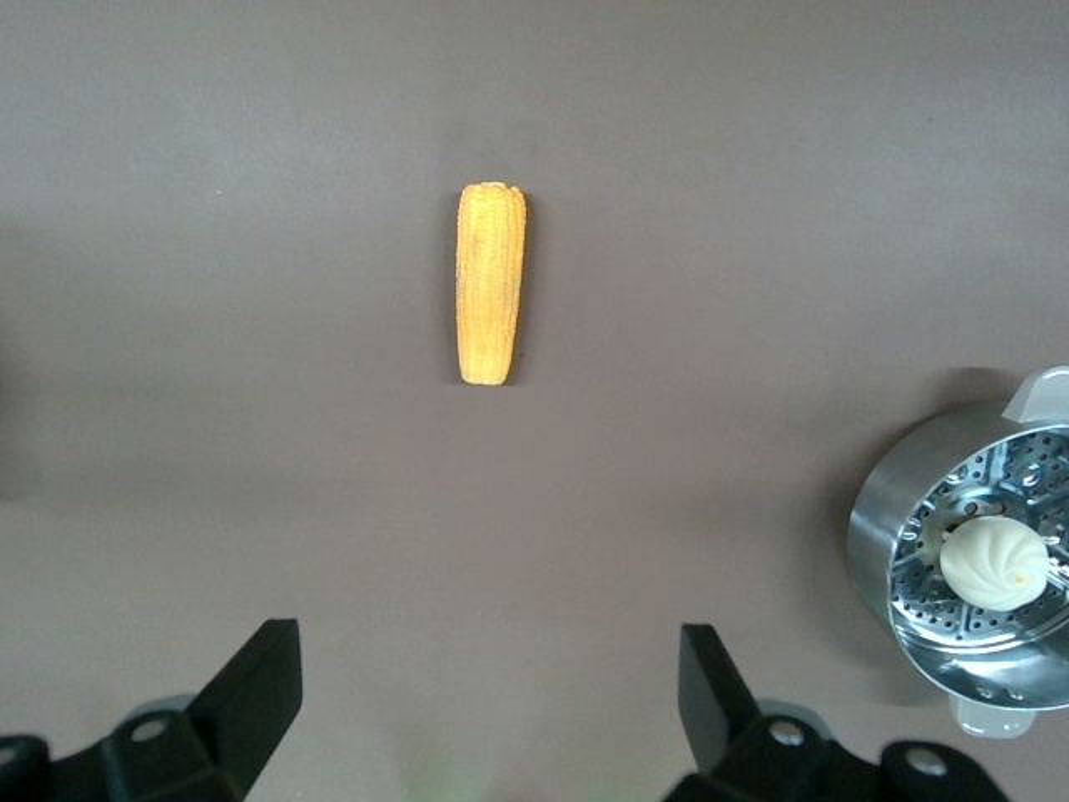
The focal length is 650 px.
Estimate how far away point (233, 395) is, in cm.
56.2
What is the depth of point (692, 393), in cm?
54.5
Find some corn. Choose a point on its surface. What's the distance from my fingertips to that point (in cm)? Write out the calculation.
Where the fingertips would meet: pixel (496, 639), depth ≈ 16.4 cm
Corn: pixel (491, 218), depth ≈ 47.7 cm
Ahead = object depth - fingertip depth = 47.7 - 16.4 = 31.3 cm
Right of the fingertips ≈ -2.4 cm
Down from the fingertips ≈ -19.7 cm
Distance = √(ahead² + right² + down²) = √(31.3² + (-2.4)² + (-19.7)²) = 37.1 cm
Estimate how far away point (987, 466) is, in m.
0.547
